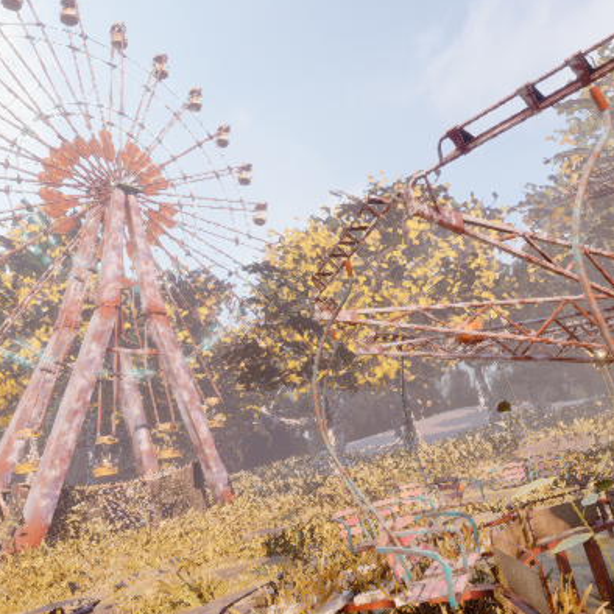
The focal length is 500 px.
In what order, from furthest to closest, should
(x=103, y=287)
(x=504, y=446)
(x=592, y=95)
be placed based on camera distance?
(x=504, y=446), (x=103, y=287), (x=592, y=95)

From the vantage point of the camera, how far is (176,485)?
133 feet

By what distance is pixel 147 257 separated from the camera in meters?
42.4

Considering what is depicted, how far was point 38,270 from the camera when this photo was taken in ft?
221

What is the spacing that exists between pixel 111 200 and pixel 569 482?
38.6 m

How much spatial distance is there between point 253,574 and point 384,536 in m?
11.5

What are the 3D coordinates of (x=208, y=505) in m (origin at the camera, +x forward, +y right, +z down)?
(43.98, -8.06, 15.73)

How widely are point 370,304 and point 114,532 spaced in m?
22.2

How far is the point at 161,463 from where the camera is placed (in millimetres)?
60010

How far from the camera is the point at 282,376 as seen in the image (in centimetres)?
3731

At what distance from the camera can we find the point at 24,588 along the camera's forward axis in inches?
740

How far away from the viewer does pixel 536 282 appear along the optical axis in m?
66.1

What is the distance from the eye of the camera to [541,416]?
7527 centimetres

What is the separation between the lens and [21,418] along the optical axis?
3763 cm

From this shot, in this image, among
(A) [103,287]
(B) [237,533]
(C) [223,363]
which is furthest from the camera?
(C) [223,363]

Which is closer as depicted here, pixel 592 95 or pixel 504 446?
pixel 592 95

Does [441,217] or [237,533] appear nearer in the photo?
[441,217]

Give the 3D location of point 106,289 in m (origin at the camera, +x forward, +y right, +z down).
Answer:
(38.30, -15.17, -1.67)

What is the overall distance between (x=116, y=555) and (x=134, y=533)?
12548 mm

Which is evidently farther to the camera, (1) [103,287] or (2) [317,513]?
(1) [103,287]

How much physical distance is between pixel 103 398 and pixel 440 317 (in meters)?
45.3

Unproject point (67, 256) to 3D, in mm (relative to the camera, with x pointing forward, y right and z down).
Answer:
(38932, -18597, -4236)

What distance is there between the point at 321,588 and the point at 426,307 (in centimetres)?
348
